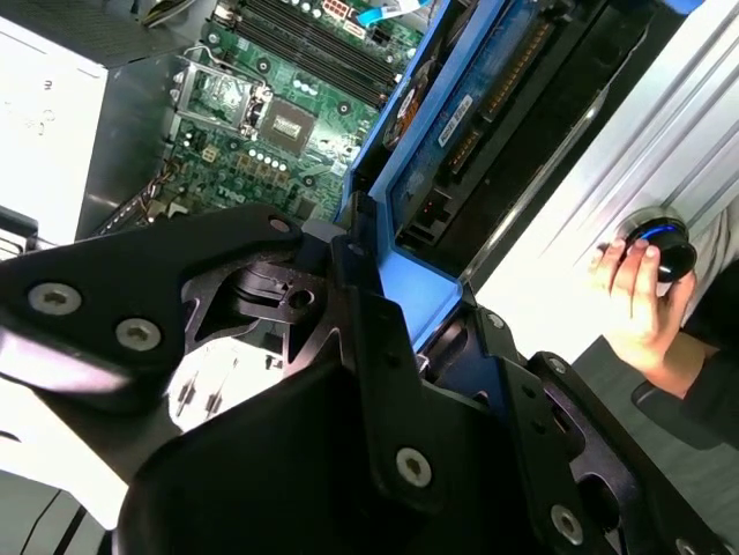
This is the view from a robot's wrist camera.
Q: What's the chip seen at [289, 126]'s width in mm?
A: 40 millimetres
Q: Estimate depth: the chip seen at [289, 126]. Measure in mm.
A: 401 millimetres
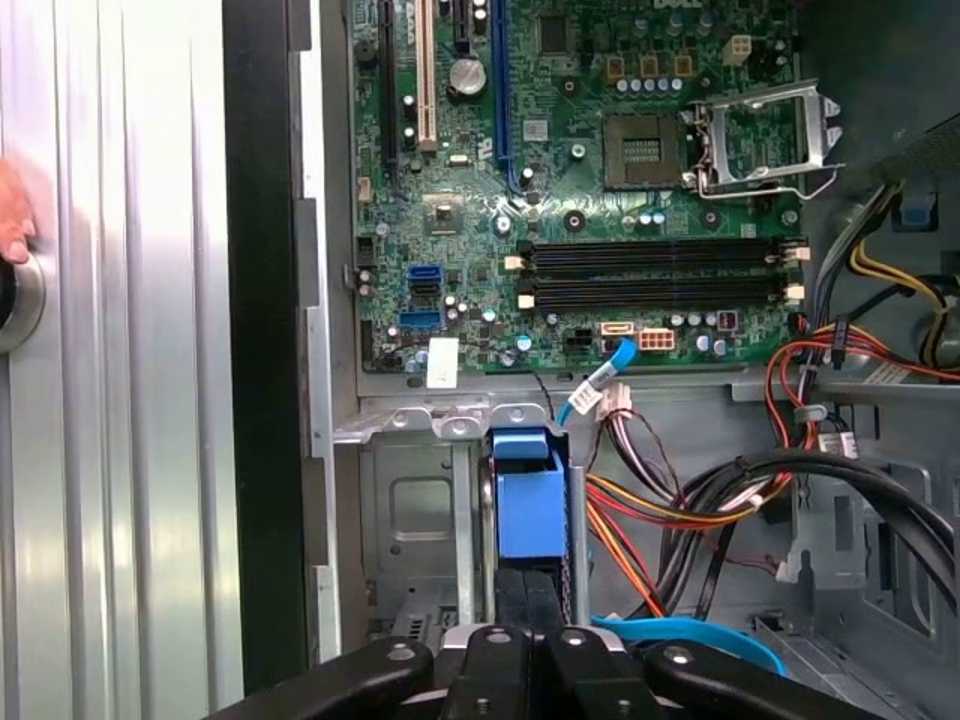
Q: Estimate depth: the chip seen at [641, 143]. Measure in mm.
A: 322 millimetres
